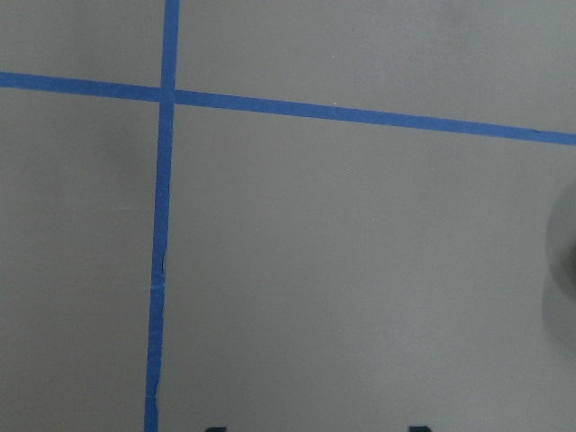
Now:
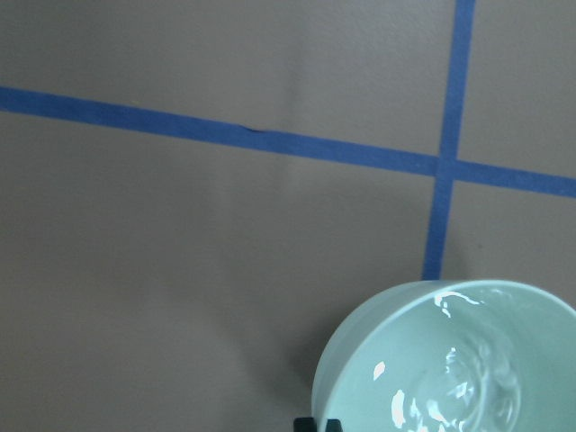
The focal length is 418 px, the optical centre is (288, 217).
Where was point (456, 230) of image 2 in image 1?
out of view
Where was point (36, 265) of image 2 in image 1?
[440, 210]
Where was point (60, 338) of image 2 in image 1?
[452, 250]
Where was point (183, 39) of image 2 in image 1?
[505, 85]
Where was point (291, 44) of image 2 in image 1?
[554, 84]
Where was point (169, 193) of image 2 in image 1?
[501, 167]
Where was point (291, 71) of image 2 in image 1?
[554, 98]
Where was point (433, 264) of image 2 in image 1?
out of view
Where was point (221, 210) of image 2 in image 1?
[525, 174]
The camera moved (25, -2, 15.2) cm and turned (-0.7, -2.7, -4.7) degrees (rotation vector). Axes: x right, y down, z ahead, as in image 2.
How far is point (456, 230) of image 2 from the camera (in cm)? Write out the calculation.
In image 1: out of view, so can't triangulate
Estimated depth ≈ 20.8 cm
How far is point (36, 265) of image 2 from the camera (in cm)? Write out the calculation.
In image 1: (440, 210)
Lens distortion: small
With the camera's turn undone = (440, 210) rotated by (0.7, 2.7, 4.7) degrees = (463, 218)
Disparity in x = 463 − 36 = 427 px
Pixels from centre = 463 − 288 = 175 px
Depth = (focal length × move right − pixels from centre × move ahead) / disparity = (418 × 25 − 175 × 15.2) / 427 = (10450 − 2660) / 427 = 7790 / 427 = 18.2 cm
